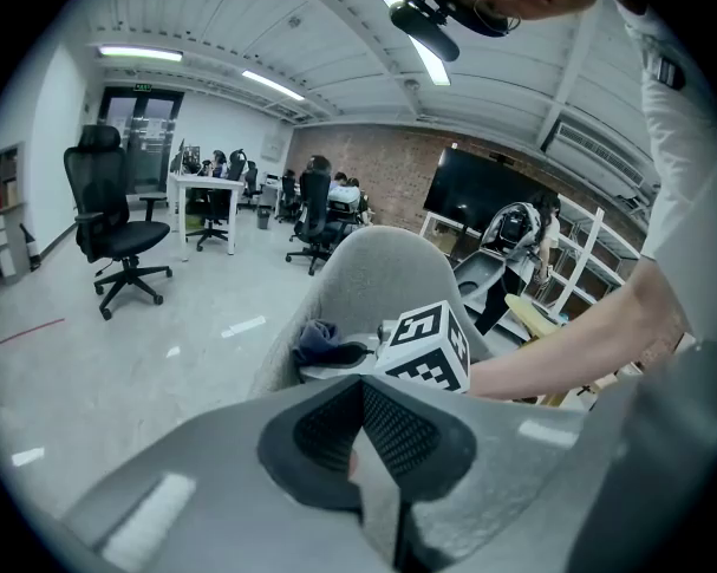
(1) From the camera, how far is the surface at (384, 148), in feet? Roughly is fine.
Solution: 9
(2) How far away does the surface at (503, 150) sit from the point where this was shot, in feet? Roughly is fine.
Solution: 6
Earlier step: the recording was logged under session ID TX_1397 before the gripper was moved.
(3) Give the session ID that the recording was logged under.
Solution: TX_1397
(4) Estimate depth: the surface at (343, 243). Use feet. Roughly is fine.
Solution: 1
(5) Find the depth of the surface at (411, 187). Use feet. Roughly is fine.
Solution: 9
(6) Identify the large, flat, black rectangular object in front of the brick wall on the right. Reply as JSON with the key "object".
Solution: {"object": "display screen"}
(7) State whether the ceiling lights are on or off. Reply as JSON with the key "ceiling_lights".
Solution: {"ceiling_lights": "on"}
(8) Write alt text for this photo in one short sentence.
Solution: A wide-angle view from a gripper in a bright office, with people working in the background.
